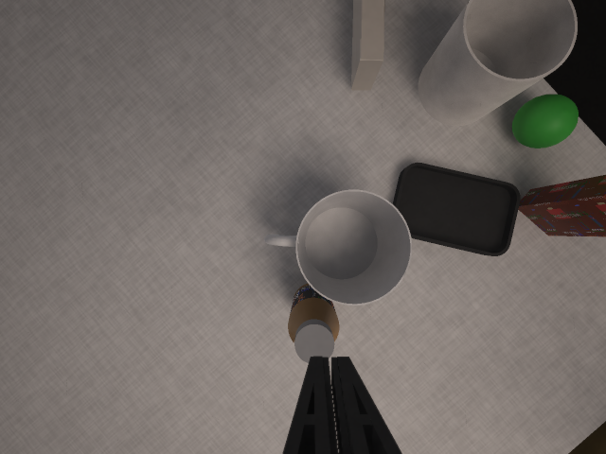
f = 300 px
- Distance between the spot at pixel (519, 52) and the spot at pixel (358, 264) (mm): 283
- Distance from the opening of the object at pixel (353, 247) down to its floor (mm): 96
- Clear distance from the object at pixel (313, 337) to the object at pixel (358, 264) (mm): 6
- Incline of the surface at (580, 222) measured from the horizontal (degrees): 90
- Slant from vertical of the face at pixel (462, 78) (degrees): 0
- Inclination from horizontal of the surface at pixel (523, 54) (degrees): 90
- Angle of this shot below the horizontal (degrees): 89
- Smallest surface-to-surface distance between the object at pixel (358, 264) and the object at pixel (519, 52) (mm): 137
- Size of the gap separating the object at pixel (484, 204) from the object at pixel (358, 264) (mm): 18
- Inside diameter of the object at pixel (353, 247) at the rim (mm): 97
